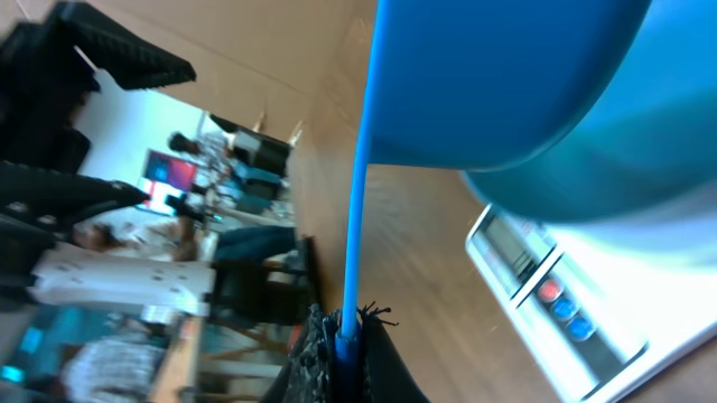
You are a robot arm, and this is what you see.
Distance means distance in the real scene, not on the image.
Pixel <223, 94> and pixel <690, 149> are 92 cm apart.
Pixel <187, 44> has a depth from the camera of 82 cm.
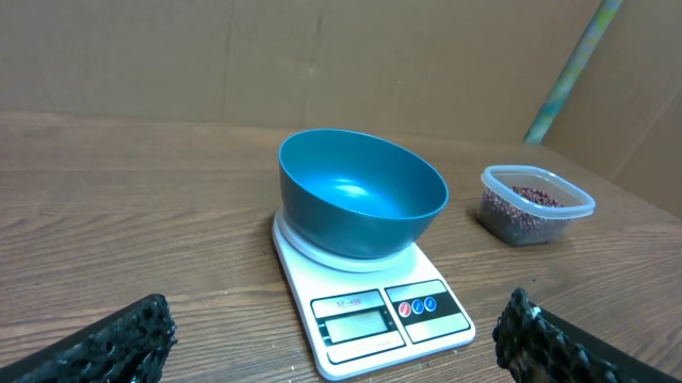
Pixel <103, 283> and pixel <153, 176> are 17 cm apart.
Pixel <613, 81> has a depth from the camera of 87 cm.
